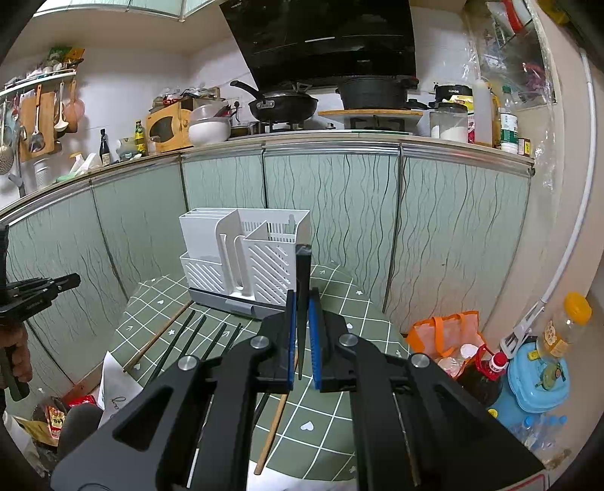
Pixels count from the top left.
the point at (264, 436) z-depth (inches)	8.1
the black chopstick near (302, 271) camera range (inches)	4.1
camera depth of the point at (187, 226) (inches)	15.7
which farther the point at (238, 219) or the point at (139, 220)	point at (139, 220)
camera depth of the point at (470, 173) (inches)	19.5
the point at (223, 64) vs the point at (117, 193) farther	point at (223, 64)
